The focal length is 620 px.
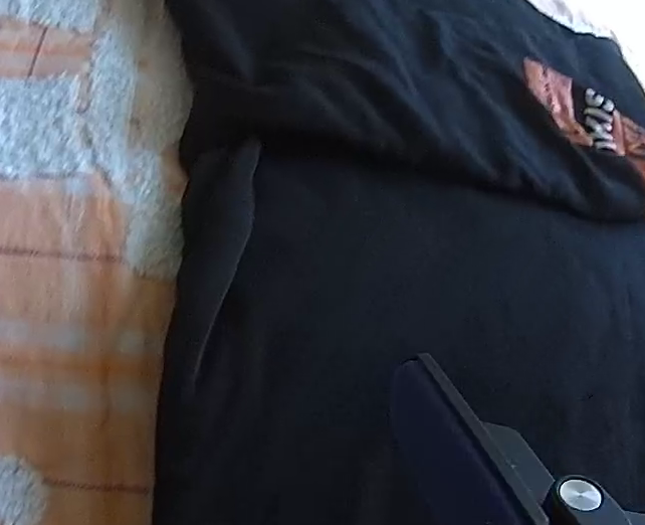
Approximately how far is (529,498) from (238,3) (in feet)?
0.875

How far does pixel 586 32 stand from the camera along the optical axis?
483 mm

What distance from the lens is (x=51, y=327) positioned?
0.184 m

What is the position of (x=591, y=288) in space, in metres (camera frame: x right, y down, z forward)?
(0.137, 0.015, 0.293)

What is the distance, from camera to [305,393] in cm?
19.9

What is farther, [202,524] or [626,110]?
[626,110]

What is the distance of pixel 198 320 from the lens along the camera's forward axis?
188mm

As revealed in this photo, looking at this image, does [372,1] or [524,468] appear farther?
[372,1]

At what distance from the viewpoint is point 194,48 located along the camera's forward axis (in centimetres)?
26.5

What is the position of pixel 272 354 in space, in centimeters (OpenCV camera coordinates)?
(-1.5, 2.9, 19.8)

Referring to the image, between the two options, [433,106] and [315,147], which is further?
[433,106]

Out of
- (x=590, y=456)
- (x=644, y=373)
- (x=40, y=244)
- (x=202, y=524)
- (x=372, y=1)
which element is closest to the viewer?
(x=202, y=524)

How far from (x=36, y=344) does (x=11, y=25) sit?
0.533 feet

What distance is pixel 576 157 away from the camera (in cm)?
33.5

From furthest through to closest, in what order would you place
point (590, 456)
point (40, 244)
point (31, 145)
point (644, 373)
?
1. point (644, 373)
2. point (590, 456)
3. point (31, 145)
4. point (40, 244)

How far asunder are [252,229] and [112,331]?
6.1 centimetres

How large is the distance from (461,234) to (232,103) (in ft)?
0.373

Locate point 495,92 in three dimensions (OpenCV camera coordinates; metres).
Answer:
(0.104, -0.094, 0.341)

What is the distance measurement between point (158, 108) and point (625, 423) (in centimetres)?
26.2

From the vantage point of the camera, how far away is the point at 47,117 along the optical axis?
22.7 centimetres

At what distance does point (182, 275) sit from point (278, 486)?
0.248 ft

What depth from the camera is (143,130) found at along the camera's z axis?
24.4 centimetres

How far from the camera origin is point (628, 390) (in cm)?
27.5
